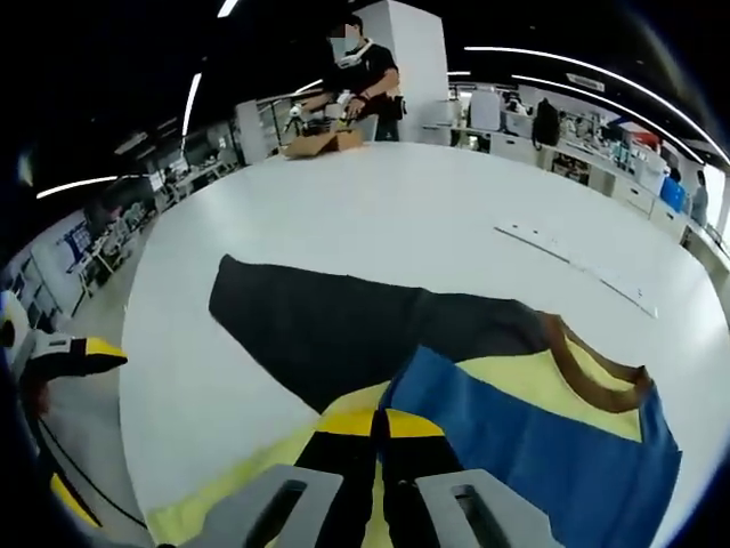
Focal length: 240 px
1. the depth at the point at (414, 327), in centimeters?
Around 19.6 cm.
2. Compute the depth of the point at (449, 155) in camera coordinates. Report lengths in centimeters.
I'd estimate 67.7 cm.
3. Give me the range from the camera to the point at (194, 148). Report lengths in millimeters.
Its depth is about 3379 mm.
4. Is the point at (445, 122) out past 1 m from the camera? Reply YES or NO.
YES
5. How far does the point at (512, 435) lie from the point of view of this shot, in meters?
Depth: 0.111 m.
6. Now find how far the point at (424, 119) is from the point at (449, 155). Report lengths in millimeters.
About 2090 mm, straight-line.
